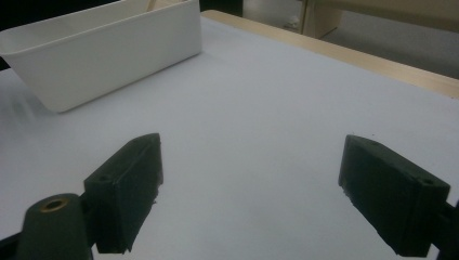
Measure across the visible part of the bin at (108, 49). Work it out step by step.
Real size ≈ 25.9 cm
Edge pixels: (18, 74), (201, 27)
Apparent size = √((201 − 18)² + (74 − 27)²) = 189 px
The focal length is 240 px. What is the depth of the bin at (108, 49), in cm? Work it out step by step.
Distance from the camera = focal length × real size / apparent size = 240 × 25.9 / 189 = 32.9 cm
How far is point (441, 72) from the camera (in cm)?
145.6
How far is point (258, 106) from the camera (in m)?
0.31
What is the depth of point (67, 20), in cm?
38.3
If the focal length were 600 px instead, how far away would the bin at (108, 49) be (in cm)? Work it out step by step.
Distance from the camera = focal length × real size / apparent size = 600 × 25.9 / 189 = 82.2 cm
